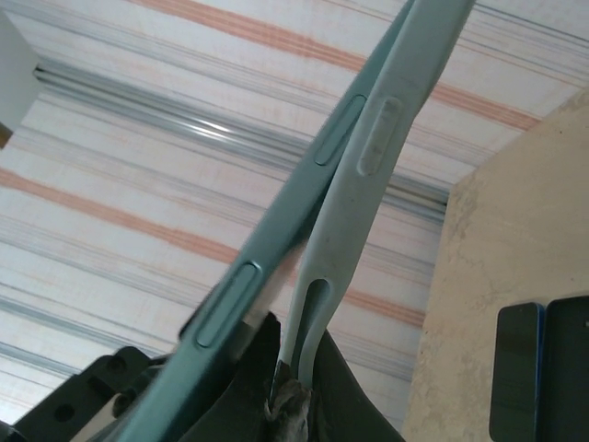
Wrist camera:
The spot at pixel <427, 337> has a depth from the camera of 633 mm.
The spot at pixel <172, 283> has a depth from the camera of 721 mm.
The spot at pixel <302, 383> has a depth from the camera of 76 mm.
The spot at pixel <213, 381> has a depth from the camera of 80 mm.
The spot at pixel <347, 104> has a depth from the camera of 82 mm.
The spot at pixel <122, 325> has a depth from the camera of 692 mm.
The camera sees the spot at pixel <516, 87> at a depth of 472 mm.
Going straight from the spot at pixel <302, 383> to the spot at pixel <172, 283> covers 695 mm.
